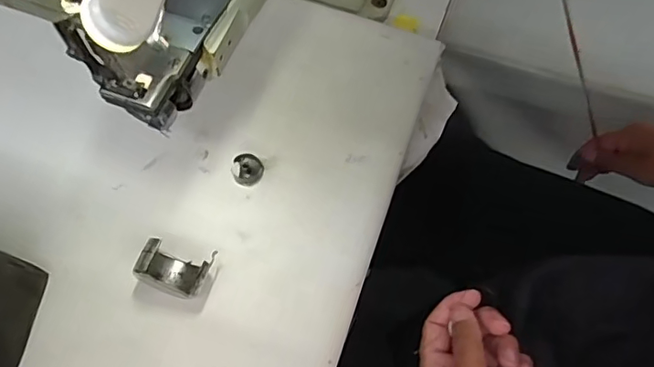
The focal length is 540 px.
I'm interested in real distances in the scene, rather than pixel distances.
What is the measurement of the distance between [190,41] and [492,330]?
291 mm

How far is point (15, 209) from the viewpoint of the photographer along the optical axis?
16.84 inches

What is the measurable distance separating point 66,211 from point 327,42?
26.2cm

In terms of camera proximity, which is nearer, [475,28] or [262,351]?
[262,351]

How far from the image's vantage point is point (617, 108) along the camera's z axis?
75.9 centimetres

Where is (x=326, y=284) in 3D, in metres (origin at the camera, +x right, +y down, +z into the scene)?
(0.000, 0.074, 0.399)

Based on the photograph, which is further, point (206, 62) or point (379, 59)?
point (379, 59)

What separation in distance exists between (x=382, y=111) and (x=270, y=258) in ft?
0.52

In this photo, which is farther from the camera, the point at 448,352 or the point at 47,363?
the point at 448,352

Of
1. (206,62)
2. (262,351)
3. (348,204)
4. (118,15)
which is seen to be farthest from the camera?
(348,204)

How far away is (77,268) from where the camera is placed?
1.320ft

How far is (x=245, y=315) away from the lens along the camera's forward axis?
1.270 feet

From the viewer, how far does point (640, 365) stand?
0.47m

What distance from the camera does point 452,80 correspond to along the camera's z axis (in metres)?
0.83

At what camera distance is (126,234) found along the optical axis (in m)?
0.42

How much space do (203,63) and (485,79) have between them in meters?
0.58

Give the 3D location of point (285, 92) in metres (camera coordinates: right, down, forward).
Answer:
(-0.036, -0.078, 0.469)

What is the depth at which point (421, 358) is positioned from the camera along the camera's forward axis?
411 mm

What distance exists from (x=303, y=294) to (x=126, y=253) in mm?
137

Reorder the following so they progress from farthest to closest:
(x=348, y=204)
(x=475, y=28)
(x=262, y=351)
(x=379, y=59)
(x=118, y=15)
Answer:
(x=475, y=28), (x=379, y=59), (x=348, y=204), (x=262, y=351), (x=118, y=15)

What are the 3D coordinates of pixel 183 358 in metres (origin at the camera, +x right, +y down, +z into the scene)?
(-0.098, 0.119, 0.372)

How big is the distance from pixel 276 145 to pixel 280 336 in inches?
6.05

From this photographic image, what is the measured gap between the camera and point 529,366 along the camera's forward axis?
1.280ft
